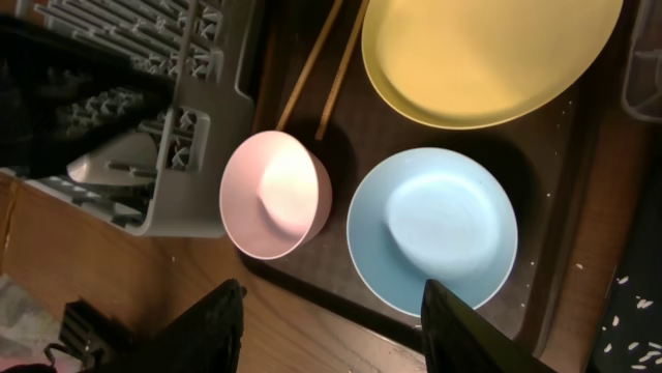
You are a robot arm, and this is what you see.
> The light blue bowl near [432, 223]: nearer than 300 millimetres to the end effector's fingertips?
yes
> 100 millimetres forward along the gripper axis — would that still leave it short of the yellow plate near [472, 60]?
yes
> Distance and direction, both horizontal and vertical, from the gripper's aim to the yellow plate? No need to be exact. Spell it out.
right by one hundred seventeen millimetres, up by fifty millimetres
